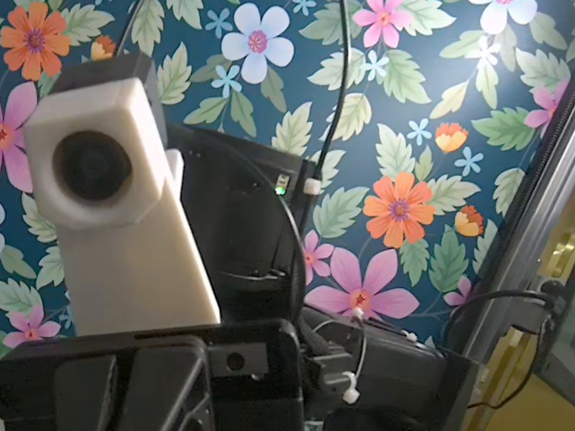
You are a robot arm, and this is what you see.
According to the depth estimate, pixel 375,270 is 0.782 metres from the camera.
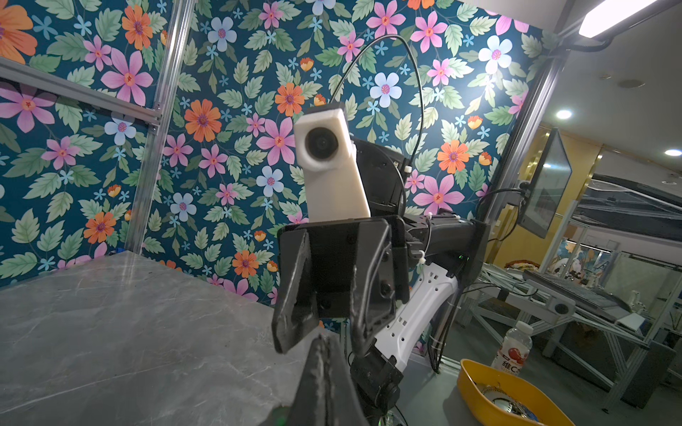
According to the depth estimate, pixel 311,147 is 0.165 metres from the camera.
